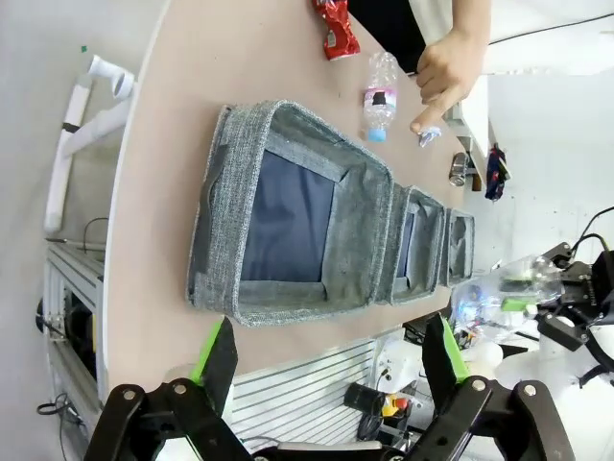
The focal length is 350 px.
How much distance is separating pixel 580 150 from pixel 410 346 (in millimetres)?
3558

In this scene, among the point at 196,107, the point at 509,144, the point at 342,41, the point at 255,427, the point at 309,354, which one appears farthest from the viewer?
the point at 509,144

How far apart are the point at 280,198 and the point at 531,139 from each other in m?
4.039

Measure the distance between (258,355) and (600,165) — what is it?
416.4cm

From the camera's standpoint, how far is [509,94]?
2727 millimetres

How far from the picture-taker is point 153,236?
32.0cm

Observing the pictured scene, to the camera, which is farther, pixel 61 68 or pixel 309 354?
pixel 61 68

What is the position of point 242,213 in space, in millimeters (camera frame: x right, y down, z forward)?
(-60, -20, 303)

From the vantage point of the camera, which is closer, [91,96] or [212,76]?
[212,76]

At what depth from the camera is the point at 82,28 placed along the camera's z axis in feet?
2.514

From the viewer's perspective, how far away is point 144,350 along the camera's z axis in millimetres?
320

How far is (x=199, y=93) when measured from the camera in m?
0.338

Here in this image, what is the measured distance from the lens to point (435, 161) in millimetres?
935

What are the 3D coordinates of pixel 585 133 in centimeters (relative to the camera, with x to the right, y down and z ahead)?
(291.5, -107.7, 273.6)

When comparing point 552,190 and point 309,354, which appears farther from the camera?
point 552,190

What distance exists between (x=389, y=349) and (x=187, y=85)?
1023mm

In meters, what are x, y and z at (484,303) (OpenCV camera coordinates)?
(0.189, 0.072, 0.339)

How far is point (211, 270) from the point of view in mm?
314

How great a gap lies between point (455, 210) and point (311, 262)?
0.591 metres

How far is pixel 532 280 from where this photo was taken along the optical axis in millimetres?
305

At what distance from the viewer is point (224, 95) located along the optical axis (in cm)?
36.5

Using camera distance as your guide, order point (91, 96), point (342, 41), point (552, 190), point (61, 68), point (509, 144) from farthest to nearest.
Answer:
point (509, 144) → point (552, 190) → point (91, 96) → point (61, 68) → point (342, 41)

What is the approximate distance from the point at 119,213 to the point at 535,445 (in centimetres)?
33.3
